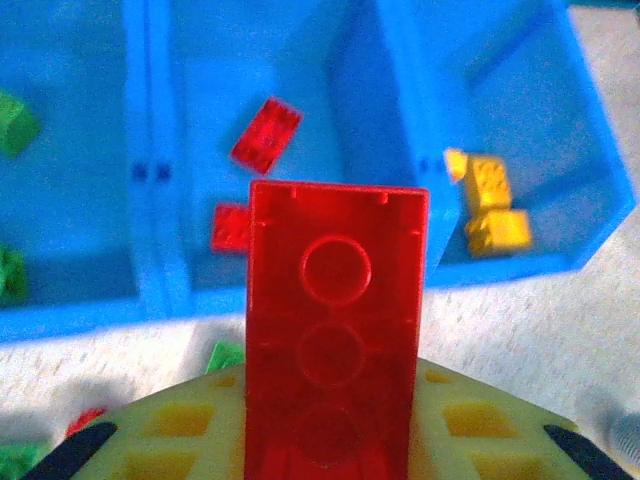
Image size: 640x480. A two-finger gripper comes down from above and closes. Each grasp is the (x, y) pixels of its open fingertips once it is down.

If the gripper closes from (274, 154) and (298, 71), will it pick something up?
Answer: No

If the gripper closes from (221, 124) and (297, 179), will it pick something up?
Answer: Yes

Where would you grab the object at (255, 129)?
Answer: [[236, 125], [294, 160]]

